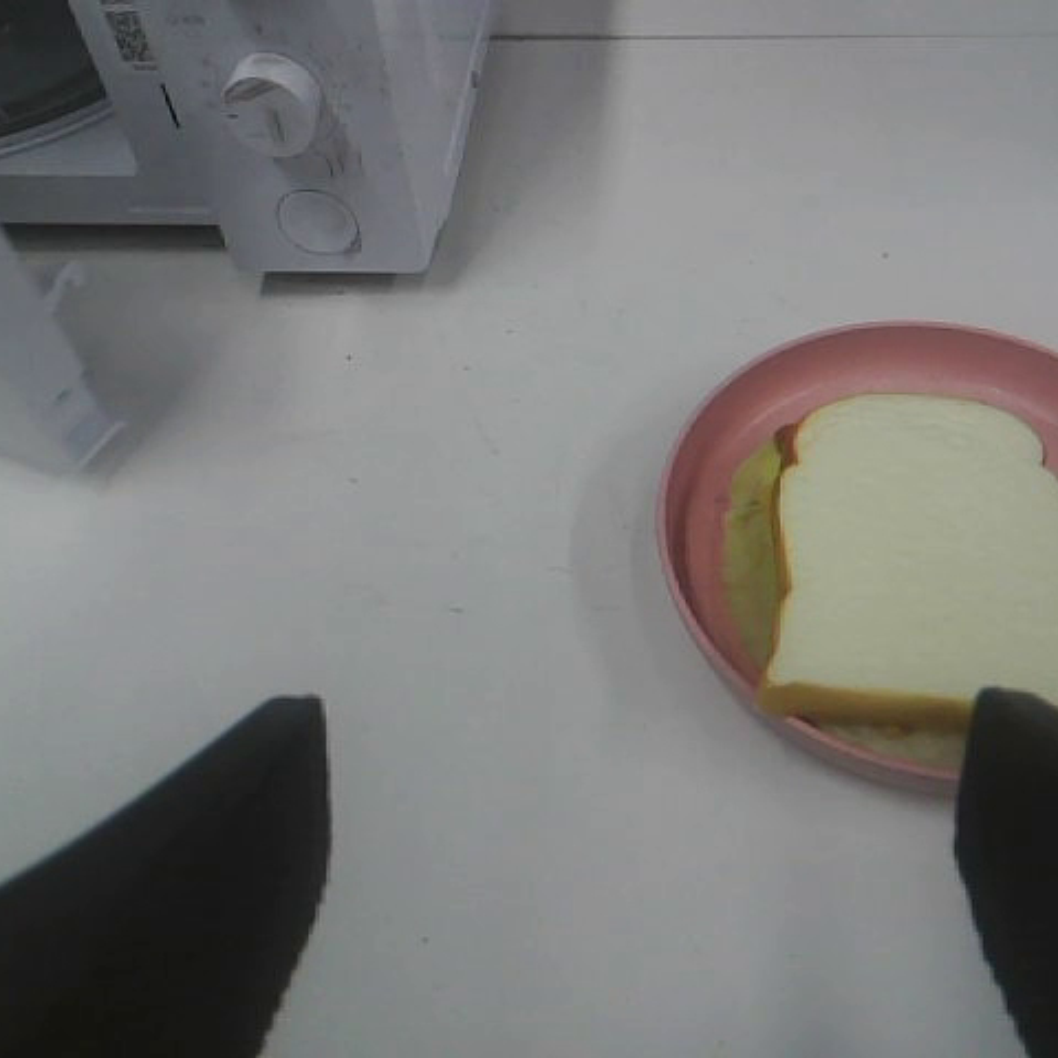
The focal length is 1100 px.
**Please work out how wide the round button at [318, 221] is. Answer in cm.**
3.5

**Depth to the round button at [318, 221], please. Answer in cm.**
50.0

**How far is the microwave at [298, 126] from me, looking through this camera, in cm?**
44.3

